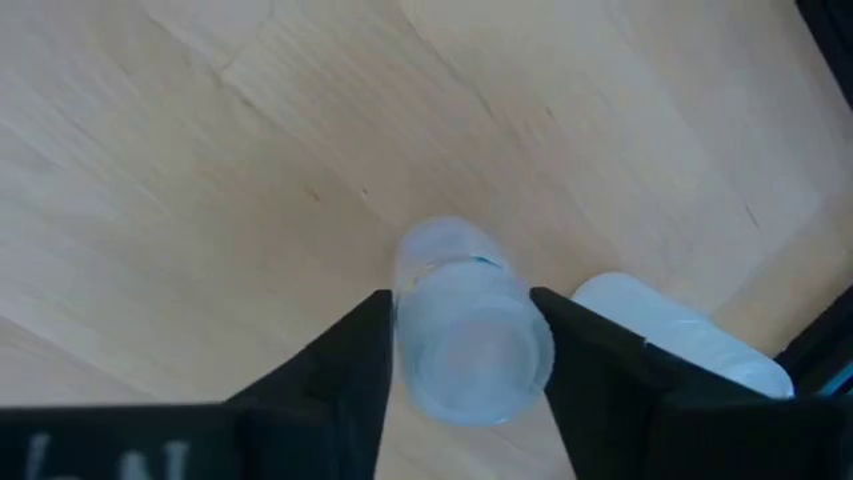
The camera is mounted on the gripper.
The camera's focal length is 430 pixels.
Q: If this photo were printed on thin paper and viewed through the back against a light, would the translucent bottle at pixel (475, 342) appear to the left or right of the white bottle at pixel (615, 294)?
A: right
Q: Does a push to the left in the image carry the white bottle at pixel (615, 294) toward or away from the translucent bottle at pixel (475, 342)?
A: toward
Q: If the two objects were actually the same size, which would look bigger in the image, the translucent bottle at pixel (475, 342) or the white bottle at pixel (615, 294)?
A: the translucent bottle
